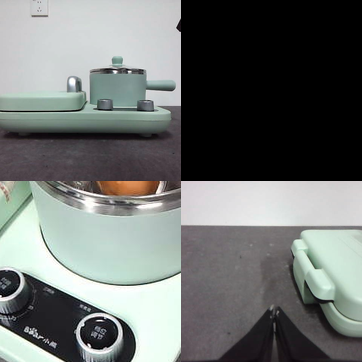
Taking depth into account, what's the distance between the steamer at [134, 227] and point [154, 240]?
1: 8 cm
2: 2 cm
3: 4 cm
2
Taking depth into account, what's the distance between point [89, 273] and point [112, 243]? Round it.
5 cm
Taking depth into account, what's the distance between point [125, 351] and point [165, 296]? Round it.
6 cm
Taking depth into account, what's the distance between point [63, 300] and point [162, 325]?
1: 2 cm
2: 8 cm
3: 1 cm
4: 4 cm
2
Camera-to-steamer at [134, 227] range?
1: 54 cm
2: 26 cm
2
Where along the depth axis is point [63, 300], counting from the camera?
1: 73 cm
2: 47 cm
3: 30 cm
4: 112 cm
3
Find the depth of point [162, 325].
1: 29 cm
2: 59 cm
1
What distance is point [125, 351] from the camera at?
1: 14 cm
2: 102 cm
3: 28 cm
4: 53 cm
3
